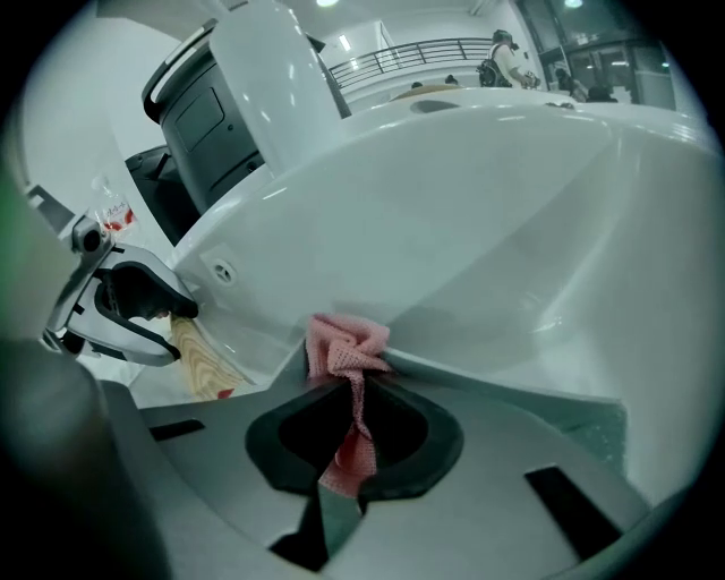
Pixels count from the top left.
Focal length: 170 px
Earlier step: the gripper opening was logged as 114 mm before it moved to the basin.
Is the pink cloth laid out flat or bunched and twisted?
Bunched and twisted
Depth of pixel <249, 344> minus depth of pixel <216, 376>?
~6.4 centimetres
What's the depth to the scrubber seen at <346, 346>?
~10.1 centimetres
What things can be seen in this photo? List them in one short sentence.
A white basin, a pink textured cloth, gripper parts, a clear bottle with a red label, a dark bin-like object, a railing and people in the background.
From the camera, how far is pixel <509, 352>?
~9.3 centimetres
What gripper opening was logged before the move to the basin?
The gripper opening was logged as 114 mm.
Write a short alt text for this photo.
Gripper and a pink cloth at a white sink
